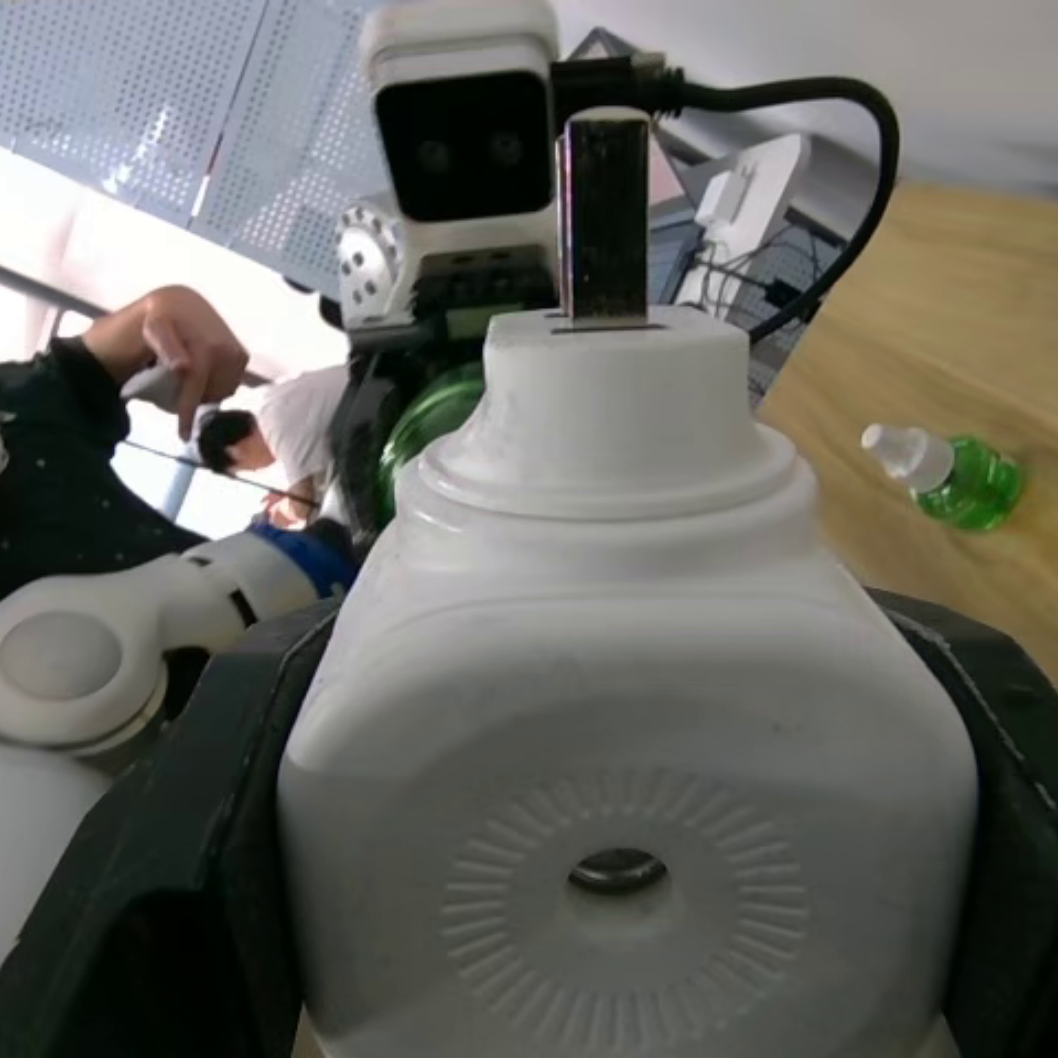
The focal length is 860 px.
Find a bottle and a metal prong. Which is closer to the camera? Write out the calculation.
Bottle: pixel (962, 479), depth ≈ 44.2 cm
Metal prong: pixel (602, 153), depth ≈ 7.2 cm
Compare the depths: 7.2 < 44.2
Closer to the camera: metal prong
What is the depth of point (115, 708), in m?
0.283
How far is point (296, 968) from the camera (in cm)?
7.1
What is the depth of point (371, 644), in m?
0.064
